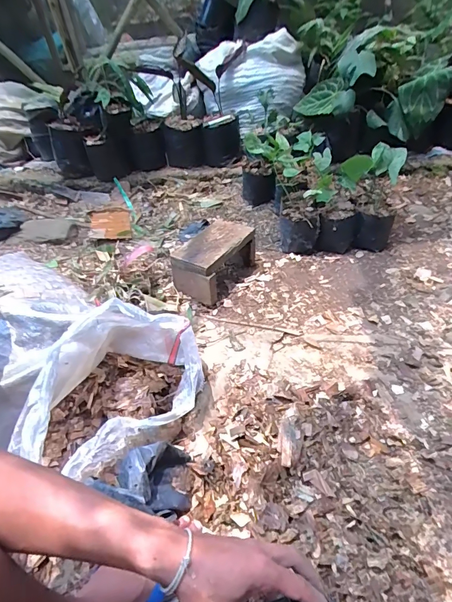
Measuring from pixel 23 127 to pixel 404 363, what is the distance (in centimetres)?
201.7

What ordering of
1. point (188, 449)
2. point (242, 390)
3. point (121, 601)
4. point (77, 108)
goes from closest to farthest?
1. point (121, 601)
2. point (188, 449)
3. point (242, 390)
4. point (77, 108)

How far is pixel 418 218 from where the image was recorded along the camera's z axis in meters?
1.242

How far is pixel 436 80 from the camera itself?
1.276 metres

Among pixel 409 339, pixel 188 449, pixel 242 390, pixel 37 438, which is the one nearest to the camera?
pixel 37 438

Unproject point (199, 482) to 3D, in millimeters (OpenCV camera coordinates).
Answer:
(-45, 304, 609)

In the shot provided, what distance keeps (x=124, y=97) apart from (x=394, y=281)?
4.429ft

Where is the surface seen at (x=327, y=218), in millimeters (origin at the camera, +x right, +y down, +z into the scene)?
(301, -243, 1077)

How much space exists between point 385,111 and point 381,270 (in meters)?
0.704

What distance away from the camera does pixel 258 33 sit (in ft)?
5.034

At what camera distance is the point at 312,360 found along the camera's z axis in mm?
795

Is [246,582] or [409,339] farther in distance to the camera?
[409,339]

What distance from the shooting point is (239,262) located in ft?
3.618

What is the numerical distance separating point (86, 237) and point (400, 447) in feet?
3.841

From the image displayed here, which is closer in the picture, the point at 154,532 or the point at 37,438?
the point at 154,532

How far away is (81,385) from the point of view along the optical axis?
2.454 feet

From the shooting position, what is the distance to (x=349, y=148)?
154.8cm

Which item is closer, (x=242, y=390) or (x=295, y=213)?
(x=242, y=390)

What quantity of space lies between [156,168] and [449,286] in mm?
1245

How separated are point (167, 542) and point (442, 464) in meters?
0.490

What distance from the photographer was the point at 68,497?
0.328 metres

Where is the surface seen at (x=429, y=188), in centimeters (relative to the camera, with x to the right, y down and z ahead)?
(76.0, -42.2, 136.2)

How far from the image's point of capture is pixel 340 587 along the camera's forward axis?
1.517 ft
